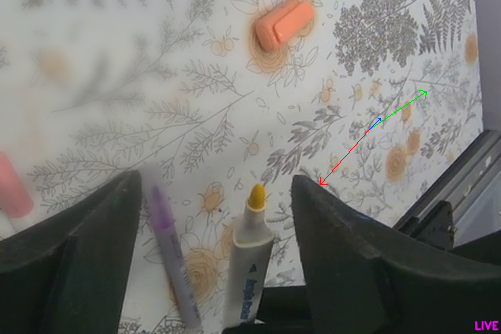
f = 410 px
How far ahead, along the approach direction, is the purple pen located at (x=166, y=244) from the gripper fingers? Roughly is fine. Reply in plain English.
Something like 3 cm.
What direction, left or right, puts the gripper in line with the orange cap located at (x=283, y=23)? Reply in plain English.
Right, no doubt.
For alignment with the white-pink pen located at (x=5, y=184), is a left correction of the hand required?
Yes
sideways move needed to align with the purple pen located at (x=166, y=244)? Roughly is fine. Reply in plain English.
Just about 3 cm left.
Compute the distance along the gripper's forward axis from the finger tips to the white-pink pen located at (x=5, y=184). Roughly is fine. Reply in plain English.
2 cm.
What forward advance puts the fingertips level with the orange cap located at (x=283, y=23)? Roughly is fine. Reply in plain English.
15 cm ahead.
